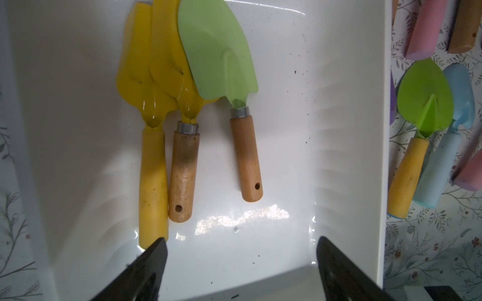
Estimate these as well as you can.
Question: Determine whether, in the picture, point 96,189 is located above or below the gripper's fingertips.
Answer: Point 96,189 appears above the gripper's fingertips in the picture.

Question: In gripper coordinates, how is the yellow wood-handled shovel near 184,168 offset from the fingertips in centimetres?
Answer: 4.8 cm to the left, 1.1 cm up and 5.8 cm forward to reach the yellow wood-handled shovel near 184,168.

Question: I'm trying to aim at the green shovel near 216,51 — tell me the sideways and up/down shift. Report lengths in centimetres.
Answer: The offset is 2.1 cm to the left and 9.3 cm up.

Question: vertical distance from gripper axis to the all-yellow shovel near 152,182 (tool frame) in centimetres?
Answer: Move 0.3 cm up.

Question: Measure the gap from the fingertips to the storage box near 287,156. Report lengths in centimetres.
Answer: Approximately 12.2 cm.

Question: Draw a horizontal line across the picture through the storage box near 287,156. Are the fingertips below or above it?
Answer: In the picture, the fingertips are below the storage box near 287,156.

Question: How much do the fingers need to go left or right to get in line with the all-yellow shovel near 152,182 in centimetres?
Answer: 7.2 cm to the left, approximately.

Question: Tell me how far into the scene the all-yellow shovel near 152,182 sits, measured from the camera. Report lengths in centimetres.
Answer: Depth: 13.8 cm.

